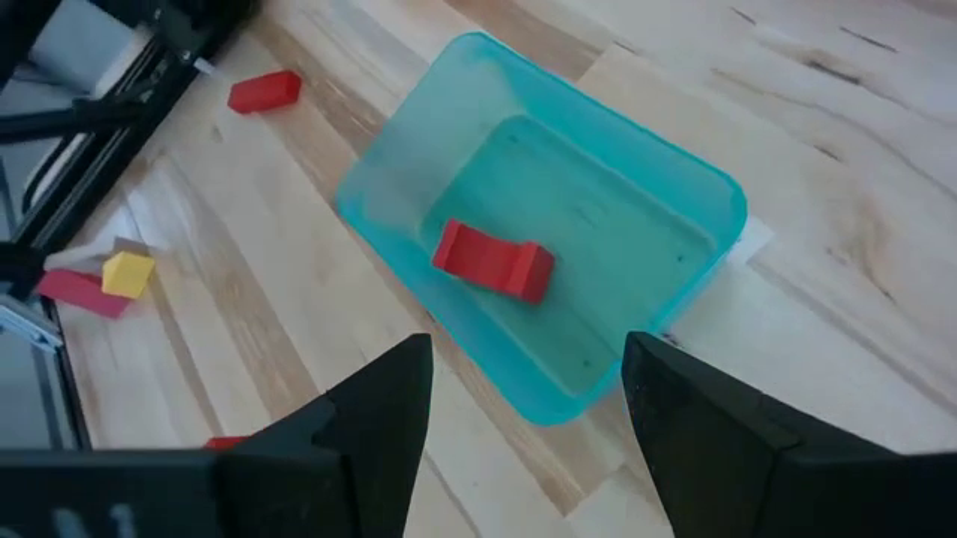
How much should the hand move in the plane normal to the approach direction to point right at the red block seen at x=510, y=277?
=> Right: 3 millimetres, down: 46 millimetres
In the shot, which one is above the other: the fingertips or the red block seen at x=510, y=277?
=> The red block seen at x=510, y=277
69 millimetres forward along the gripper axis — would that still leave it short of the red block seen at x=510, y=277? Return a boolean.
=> True
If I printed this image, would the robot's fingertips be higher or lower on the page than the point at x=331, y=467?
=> Higher
